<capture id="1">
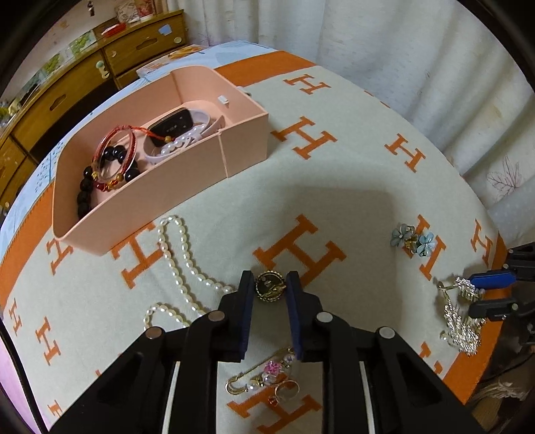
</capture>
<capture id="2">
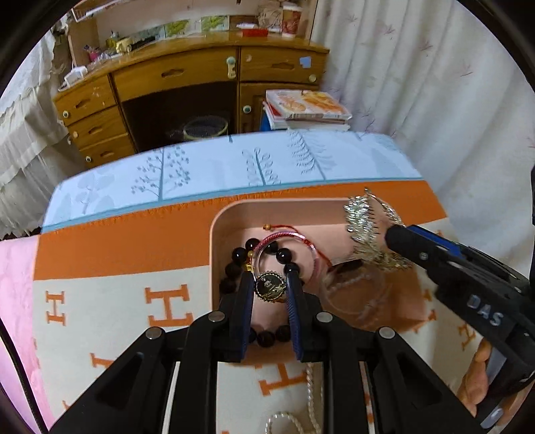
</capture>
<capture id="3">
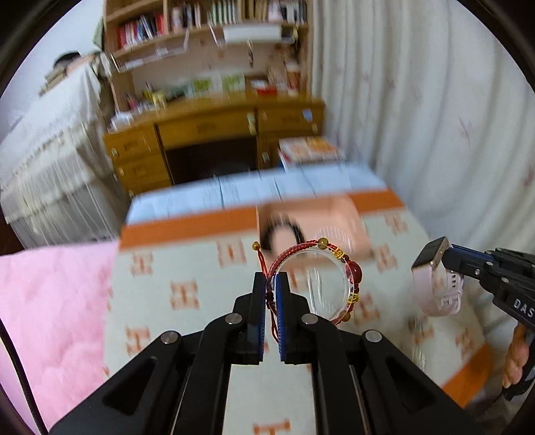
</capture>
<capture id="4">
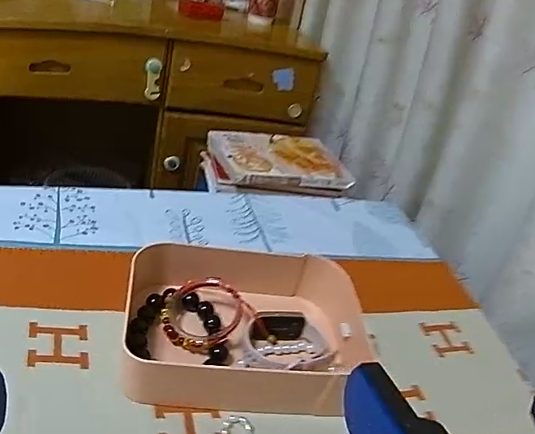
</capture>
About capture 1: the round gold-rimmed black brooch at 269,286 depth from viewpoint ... 12.4 centimetres.
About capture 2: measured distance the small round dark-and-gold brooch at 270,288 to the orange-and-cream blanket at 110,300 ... 16.9 centimetres.
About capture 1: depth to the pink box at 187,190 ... 14.0 centimetres.
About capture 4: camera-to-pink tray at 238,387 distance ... 31.4 centimetres.
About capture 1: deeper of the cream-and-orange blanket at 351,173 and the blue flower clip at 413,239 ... The cream-and-orange blanket.
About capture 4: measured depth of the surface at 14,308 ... 35.1 centimetres.
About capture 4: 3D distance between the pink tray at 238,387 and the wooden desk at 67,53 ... 85.3 centimetres.
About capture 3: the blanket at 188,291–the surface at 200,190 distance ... 26.2 centimetres.
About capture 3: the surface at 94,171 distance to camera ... 82.3 centimetres.
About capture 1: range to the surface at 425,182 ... 16.6 centimetres.
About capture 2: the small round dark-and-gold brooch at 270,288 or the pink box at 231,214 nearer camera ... The small round dark-and-gold brooch.
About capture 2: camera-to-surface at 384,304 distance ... 17.4 centimetres.
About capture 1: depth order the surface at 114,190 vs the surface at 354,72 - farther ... The surface at 354,72.
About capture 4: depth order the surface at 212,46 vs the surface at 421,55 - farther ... The surface at 212,46.
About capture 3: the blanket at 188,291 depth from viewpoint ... 29.9 centimetres.
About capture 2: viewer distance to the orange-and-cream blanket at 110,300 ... 15.6 centimetres.
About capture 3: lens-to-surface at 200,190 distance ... 47.6 centimetres.
